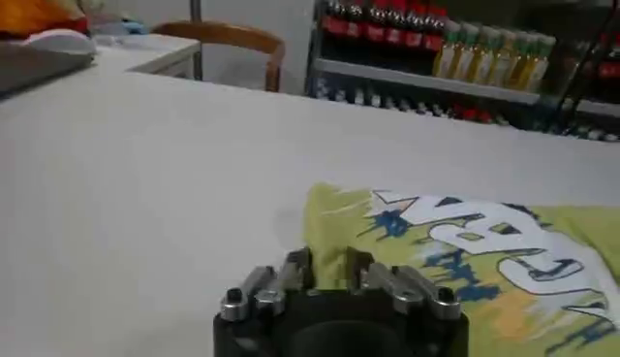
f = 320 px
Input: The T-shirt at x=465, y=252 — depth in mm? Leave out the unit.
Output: 250
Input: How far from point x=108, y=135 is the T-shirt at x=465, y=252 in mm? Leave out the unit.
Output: 373
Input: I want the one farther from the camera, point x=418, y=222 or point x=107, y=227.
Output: point x=418, y=222
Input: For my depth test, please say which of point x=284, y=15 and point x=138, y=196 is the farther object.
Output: point x=284, y=15
